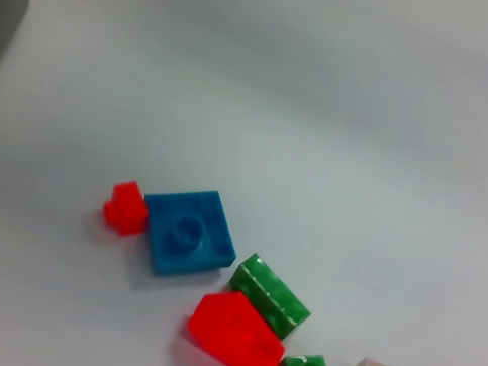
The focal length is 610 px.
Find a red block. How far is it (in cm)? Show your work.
Position in the image: (226, 327)
Edge pixels: (199, 305), (279, 360)
Apparent size = sqrt((279 - 199)^2 + (360 - 305)^2) = 97 px
Physical size: about 3.5 cm
Depth = focal length * physical size / apparent size = 610 * 3.5 / 97 = 22.0 cm
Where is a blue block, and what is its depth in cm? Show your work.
Position in the image: (188, 234)
Edge pixels: (147, 236), (228, 227)
Apparent size = sqrt((228 - 147)^2 + (236 - 227)^2) = 81 px
Physical size: about 3.3 cm
Depth = focal length * physical size / apparent size = 610 * 3.3 / 81 = 24.9 cm
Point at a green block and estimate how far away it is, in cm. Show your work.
Position in the image: (265, 289)
Edge pixels: (239, 266), (295, 327)
Apparent size = sqrt((295 - 239)^2 + (327 - 266)^2) = 83 px
Physical size: about 3.0 cm
Depth = focal length * physical size / apparent size = 610 * 3.0 / 83 = 22.0 cm
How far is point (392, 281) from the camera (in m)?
0.27
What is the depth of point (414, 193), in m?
0.30
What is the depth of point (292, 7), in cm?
35.4
